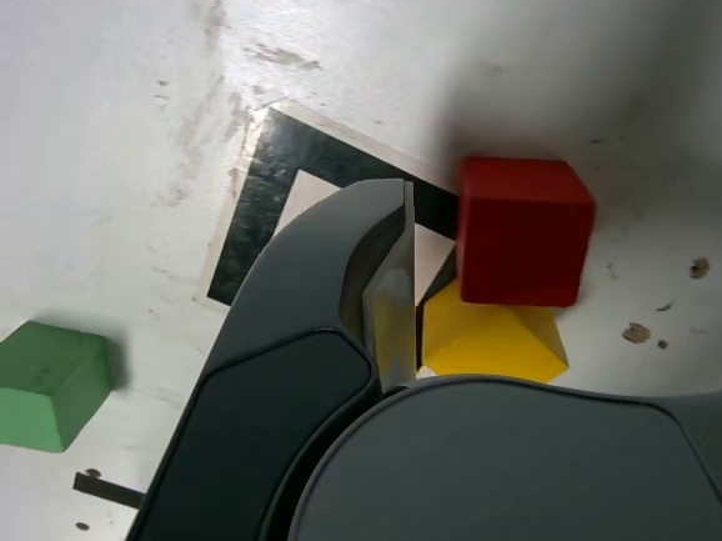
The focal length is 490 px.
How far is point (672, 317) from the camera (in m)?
0.219
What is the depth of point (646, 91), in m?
0.174
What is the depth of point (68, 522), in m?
0.329
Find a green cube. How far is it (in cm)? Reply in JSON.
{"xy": [51, 384], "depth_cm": 21.8}
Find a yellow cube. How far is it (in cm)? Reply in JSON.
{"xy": [495, 339], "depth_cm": 18.8}
